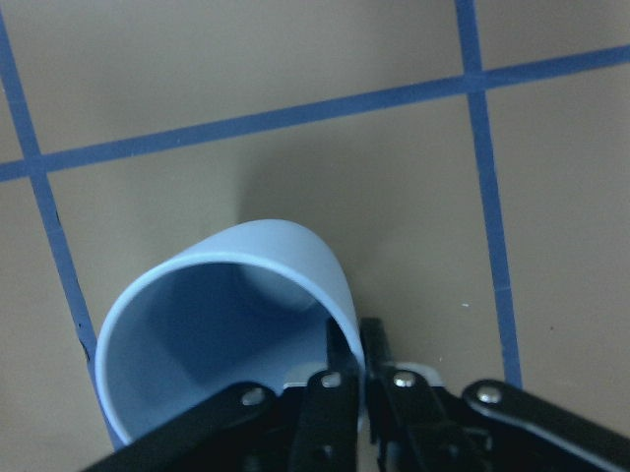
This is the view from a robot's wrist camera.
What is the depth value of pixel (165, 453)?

0.088 m from the camera.

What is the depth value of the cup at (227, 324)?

0.218 m from the camera.

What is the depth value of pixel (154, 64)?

0.239 m from the camera.

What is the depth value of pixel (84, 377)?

0.271 m from the camera.

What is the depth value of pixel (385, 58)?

0.239 m from the camera.

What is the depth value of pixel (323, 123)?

0.245 m from the camera.

